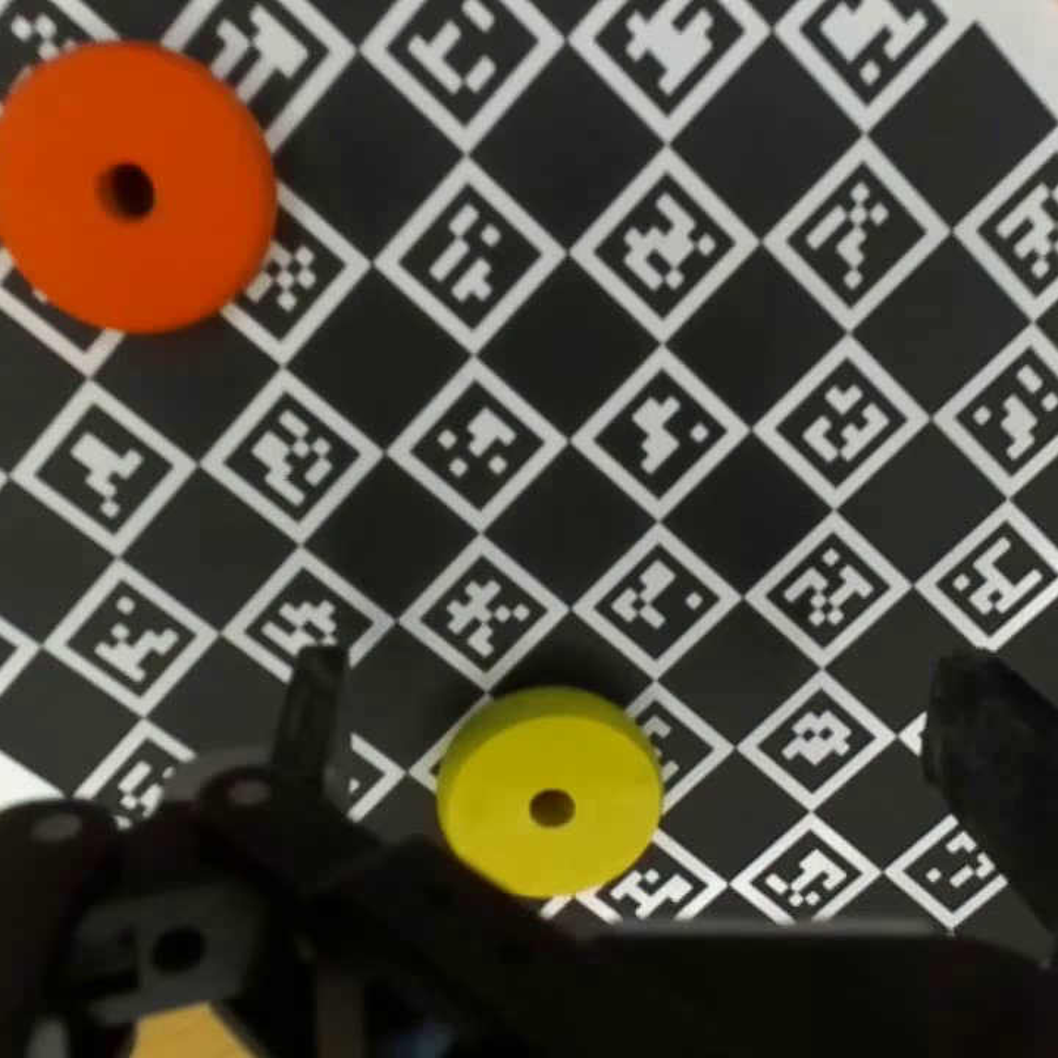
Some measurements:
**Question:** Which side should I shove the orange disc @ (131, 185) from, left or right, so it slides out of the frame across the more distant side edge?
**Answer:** Left

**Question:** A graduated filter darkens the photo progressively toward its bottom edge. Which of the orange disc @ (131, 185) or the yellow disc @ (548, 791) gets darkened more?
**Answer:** The yellow disc

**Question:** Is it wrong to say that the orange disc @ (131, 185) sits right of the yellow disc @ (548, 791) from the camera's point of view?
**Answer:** Yes

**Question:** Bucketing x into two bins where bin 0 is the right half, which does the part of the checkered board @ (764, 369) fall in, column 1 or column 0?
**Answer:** Column 0

